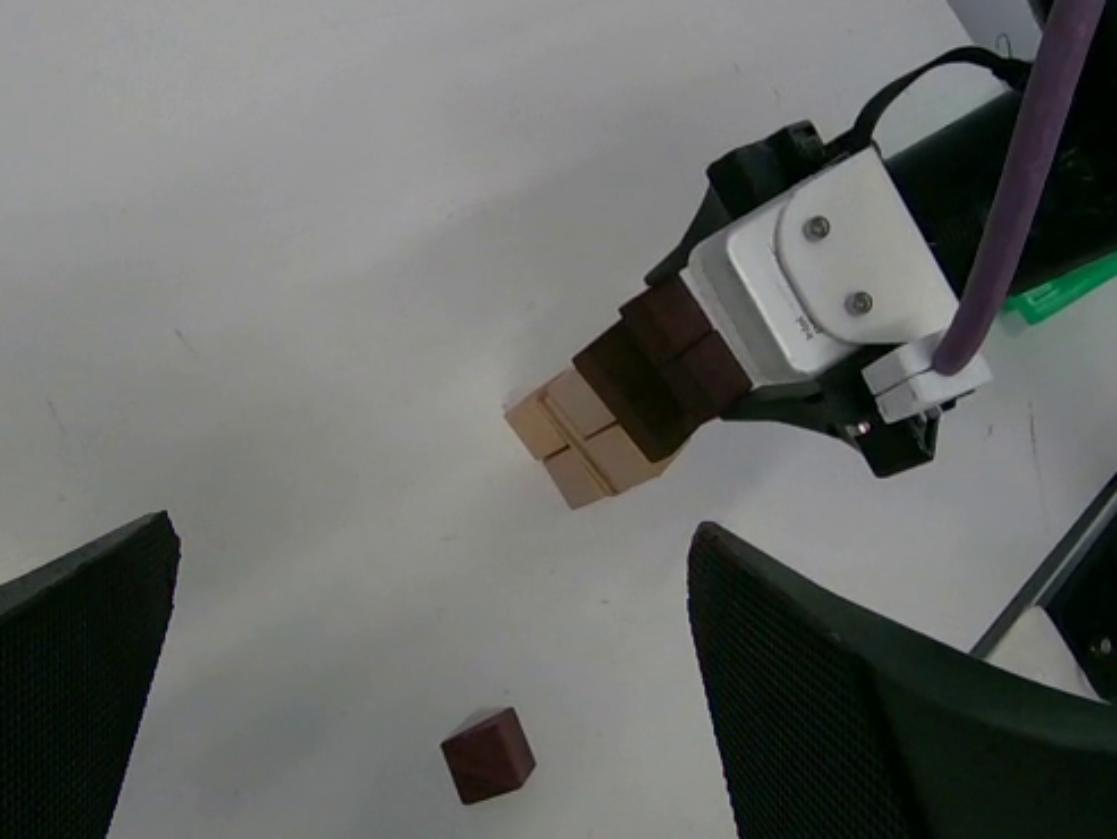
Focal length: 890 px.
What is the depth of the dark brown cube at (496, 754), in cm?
40.6
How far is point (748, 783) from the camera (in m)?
0.115
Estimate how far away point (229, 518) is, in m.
0.391
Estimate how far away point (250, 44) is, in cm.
46.5
